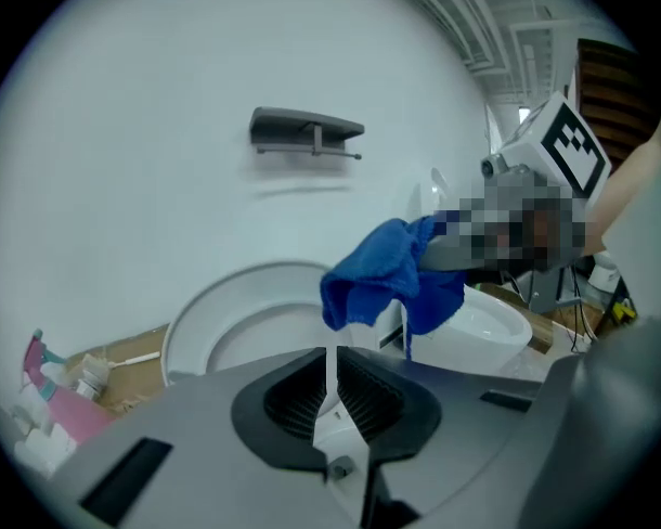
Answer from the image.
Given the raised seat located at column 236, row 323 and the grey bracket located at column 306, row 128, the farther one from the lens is the grey bracket.
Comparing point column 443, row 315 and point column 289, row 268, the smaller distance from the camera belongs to point column 443, row 315.
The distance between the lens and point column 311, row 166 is 434 mm.
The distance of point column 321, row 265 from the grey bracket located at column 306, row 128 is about 366 mm.
